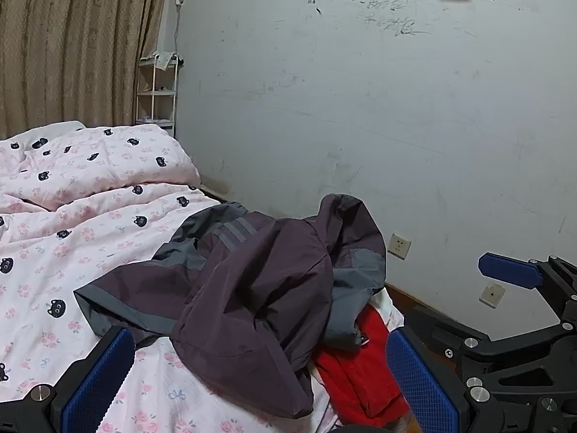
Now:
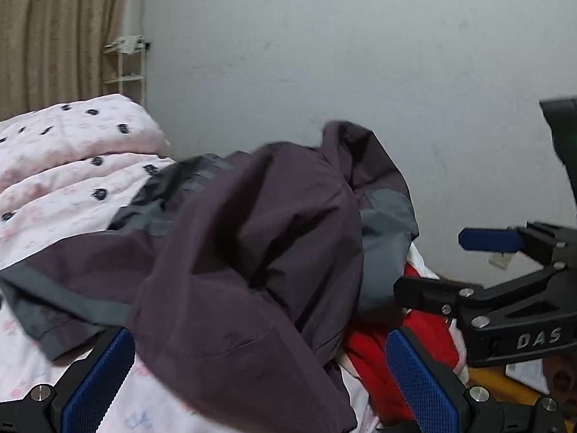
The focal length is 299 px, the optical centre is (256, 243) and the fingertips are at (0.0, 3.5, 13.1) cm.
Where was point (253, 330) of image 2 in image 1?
[254, 345]
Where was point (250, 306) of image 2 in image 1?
[254, 333]
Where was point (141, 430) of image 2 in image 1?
[178, 401]
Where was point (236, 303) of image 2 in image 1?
[246, 329]
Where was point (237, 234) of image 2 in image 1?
[250, 286]
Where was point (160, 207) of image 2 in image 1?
[193, 245]
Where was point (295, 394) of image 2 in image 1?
[274, 384]
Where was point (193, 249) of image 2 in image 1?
[225, 299]
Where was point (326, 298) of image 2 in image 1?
[303, 330]
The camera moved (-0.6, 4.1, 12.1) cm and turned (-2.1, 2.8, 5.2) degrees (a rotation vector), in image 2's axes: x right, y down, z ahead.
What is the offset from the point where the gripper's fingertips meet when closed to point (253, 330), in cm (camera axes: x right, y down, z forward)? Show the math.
Match in image 1: (254, 345)
Lens distortion: small
With the camera's turn undone = (254, 345) rotated by (2.1, -2.8, -5.2) degrees = (248, 333)
Disparity in x = 248 - 253 = -5 px, too small to triangulate
Depth by eye ≈ 13.3 cm
Right of the camera = (x - centre x) · depth / focal length = (253 - 256) · 13.3 / 299 = -0.1 cm
Down from the camera = (y - centre y) · depth / focal length = (330 - 243) · 13.3 / 299 = 3.9 cm
Offset = (right, down, depth) - fingertips = (-0.1, 3.9, 13.3) - (0.0, 3.5, 13.1) = (-0.1, 0.4, 0.2) cm
Between the fingers? yes
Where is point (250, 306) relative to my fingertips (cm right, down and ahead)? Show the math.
Match in image 1: (254, 333)
Lens distortion: too large to triangulate
Depth by eye ≈ 13.5 cm
Right of the camera = (x - centre x) · depth / focal length = (250 - 256) · 13.5 / 299 = -0.3 cm
Down from the camera = (y - centre y) · depth / focal length = (306 - 243) · 13.5 / 299 = 2.8 cm
Offset = (right, down, depth) - fingertips = (-0.3, 2.8, 13.5) - (0.0, 3.5, 13.1) = (-0.3, -0.7, 0.4) cm
Between the fingers? maybe
